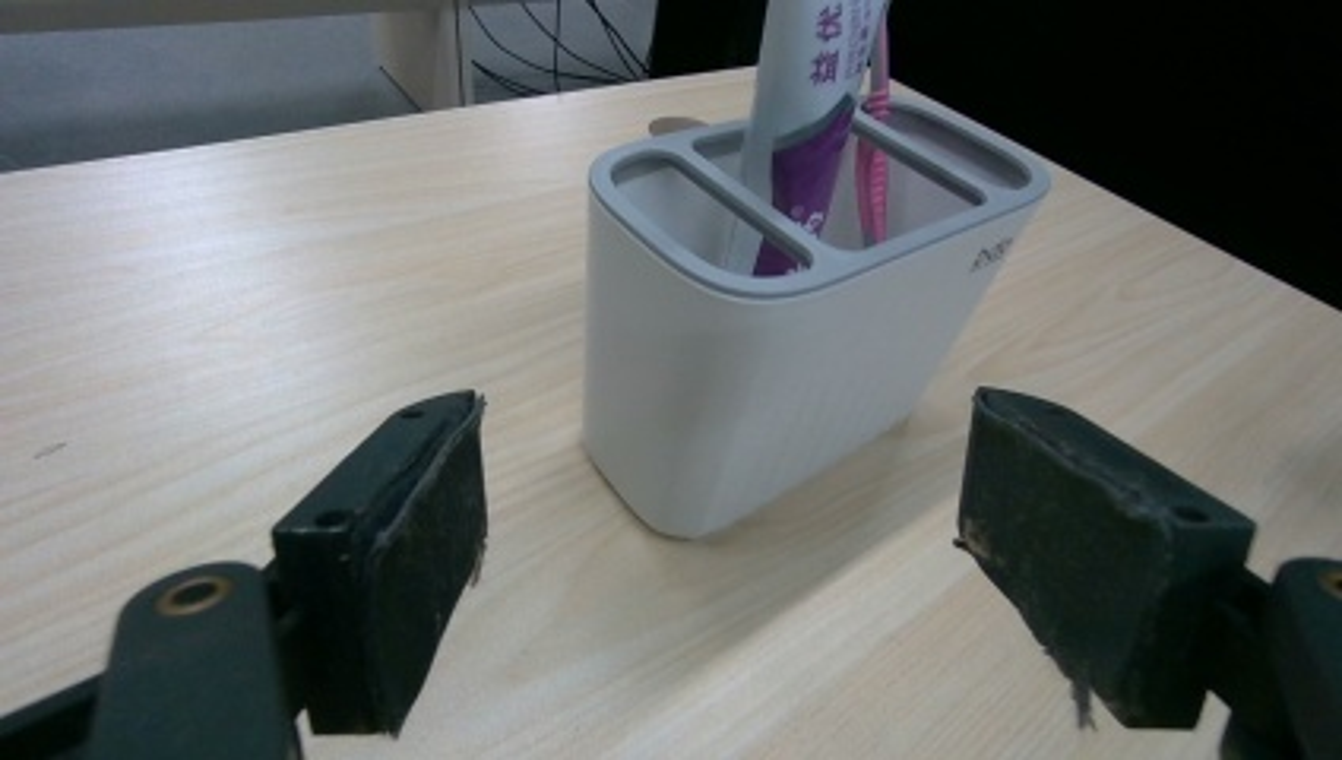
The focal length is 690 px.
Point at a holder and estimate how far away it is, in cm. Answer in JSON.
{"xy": [745, 381], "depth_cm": 17.9}
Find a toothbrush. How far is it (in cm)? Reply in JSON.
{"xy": [871, 159], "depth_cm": 24.4}
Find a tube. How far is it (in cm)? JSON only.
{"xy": [808, 112], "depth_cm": 17.8}
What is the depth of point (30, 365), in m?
0.25
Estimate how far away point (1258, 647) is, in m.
0.06
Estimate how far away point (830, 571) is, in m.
0.24
